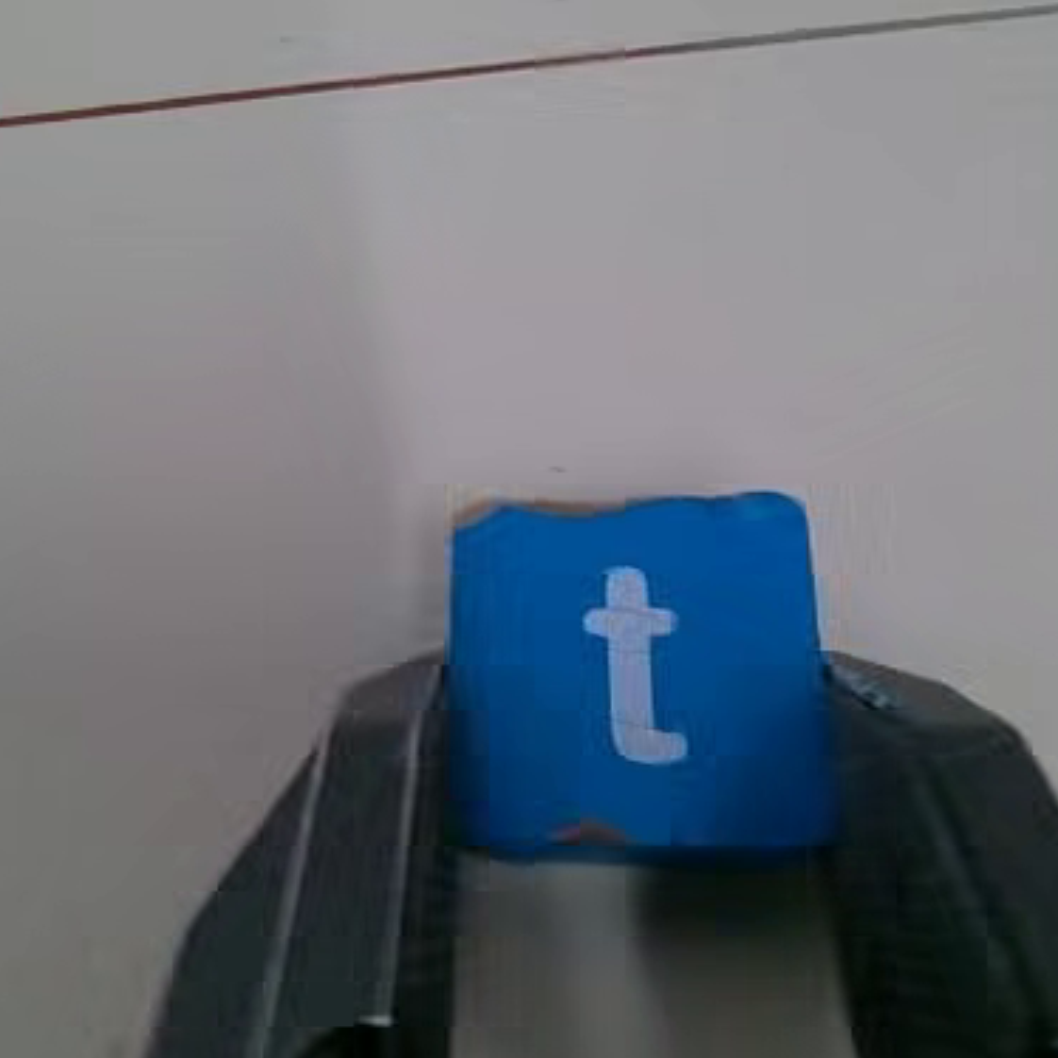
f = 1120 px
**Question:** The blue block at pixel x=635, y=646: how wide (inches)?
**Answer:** 1.3in.

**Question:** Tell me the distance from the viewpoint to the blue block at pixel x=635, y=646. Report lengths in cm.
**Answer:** 9.6cm.

